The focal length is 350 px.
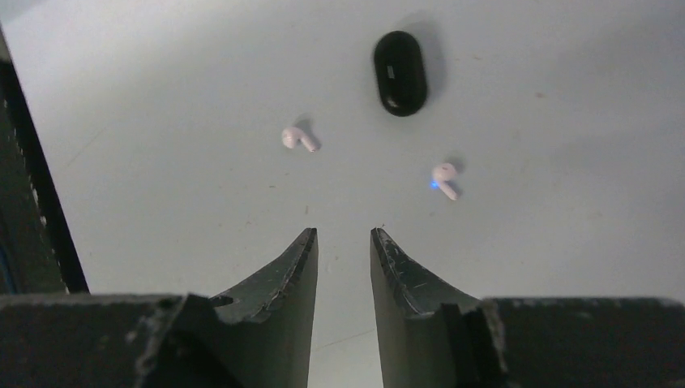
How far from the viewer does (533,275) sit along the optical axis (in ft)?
0.928

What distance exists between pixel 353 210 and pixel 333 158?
0.048m

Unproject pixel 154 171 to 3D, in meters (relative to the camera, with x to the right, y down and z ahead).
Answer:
(-0.179, -0.021, 0.332)

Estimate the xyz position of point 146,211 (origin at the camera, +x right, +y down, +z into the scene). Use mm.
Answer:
(-189, 17, 336)

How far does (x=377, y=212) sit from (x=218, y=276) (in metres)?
0.161

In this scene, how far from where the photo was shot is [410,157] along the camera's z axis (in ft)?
0.963

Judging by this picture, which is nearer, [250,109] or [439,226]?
[439,226]

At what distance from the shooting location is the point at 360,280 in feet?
1.002

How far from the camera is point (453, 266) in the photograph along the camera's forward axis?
0.292 meters

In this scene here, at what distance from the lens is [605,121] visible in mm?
269

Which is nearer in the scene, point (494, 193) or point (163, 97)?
point (494, 193)

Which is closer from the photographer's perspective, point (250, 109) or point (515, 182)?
point (515, 182)

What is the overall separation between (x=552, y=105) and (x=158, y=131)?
346mm

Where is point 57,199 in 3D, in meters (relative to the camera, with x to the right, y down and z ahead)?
(-0.289, 0.005, 0.352)

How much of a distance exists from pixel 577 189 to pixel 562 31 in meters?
0.125

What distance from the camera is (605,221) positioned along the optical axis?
272mm

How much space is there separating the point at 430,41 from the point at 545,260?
7.97 inches

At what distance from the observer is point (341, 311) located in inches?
12.19

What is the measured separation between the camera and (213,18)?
31.5cm

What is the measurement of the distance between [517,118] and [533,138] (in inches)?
0.80

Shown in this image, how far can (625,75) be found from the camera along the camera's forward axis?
0.871ft
